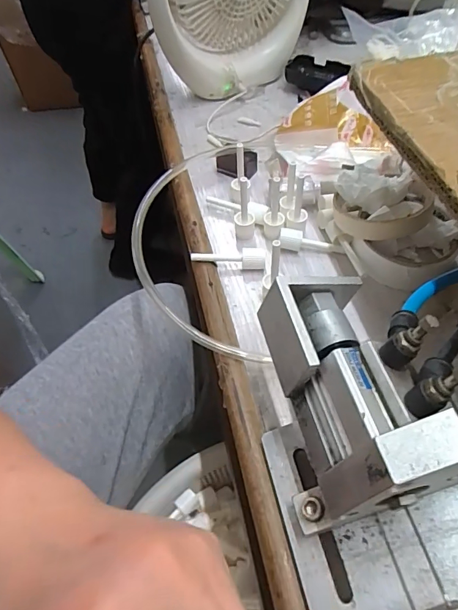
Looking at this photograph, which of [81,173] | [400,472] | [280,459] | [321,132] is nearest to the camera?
[400,472]

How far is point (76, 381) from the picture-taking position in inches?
15.23

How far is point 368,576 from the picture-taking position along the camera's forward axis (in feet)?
0.730

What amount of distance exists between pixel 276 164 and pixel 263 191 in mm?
42

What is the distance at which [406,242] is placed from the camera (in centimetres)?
37.3

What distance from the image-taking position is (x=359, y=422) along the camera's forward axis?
19.6 cm

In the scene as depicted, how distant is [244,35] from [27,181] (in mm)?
1606

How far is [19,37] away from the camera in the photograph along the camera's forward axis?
160.2 cm

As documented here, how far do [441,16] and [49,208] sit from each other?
1611 millimetres

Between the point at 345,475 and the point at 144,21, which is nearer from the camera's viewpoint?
the point at 345,475

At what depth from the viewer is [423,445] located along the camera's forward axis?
17.9cm

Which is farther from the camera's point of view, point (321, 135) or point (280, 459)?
point (321, 135)

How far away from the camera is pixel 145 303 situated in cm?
41.9

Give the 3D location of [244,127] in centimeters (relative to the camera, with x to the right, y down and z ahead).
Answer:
(2.0, -21.9, 51.1)

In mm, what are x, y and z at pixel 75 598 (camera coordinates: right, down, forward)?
(-41, 79, 122)

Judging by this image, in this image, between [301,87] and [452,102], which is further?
[301,87]

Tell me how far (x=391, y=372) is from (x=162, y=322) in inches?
9.70

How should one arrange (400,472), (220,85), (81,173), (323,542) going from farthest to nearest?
(81,173)
(220,85)
(323,542)
(400,472)

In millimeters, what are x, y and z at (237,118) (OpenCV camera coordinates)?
(12, -234, 520)

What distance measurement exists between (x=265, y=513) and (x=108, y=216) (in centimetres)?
130.1

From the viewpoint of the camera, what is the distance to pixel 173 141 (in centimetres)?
48.1

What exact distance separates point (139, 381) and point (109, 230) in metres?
1.116

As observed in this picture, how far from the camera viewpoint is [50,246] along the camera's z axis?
1.475 metres
